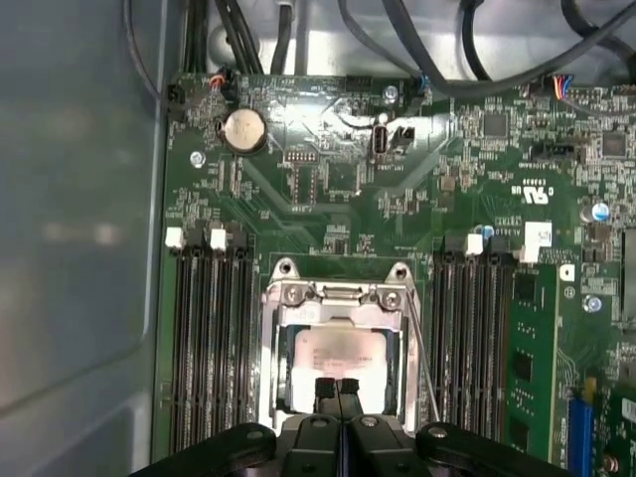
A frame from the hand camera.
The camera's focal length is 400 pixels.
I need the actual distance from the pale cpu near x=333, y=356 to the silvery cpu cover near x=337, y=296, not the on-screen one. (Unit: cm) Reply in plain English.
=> Just about 2.8 centimetres.
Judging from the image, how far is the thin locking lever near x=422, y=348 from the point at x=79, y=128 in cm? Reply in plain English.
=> They're about 16.7 centimetres apart.
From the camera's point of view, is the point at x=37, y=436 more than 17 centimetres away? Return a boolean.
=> False
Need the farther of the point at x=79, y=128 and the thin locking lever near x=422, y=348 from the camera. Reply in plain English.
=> Probably the thin locking lever near x=422, y=348.
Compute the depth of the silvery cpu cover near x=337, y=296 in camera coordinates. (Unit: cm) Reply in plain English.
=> I'd say 18.6 centimetres.
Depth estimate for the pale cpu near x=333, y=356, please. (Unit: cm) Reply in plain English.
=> Approximately 18.4 centimetres.
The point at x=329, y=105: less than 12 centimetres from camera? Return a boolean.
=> False
